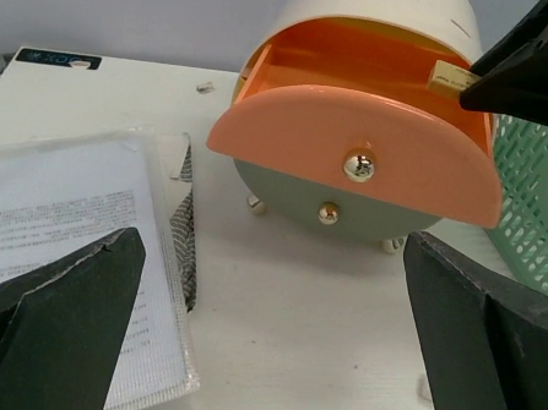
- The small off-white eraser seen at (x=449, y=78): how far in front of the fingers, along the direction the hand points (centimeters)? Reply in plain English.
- Along the tool axis, the small off-white eraser seen at (x=449, y=78) sits beyond the tool tip by 18.3 centimeters.
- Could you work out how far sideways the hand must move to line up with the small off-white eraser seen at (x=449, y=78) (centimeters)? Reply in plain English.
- In the left-right direction, the small off-white eraser seen at (x=449, y=78) is displaced from the claw by 11.3 centimeters to the right.
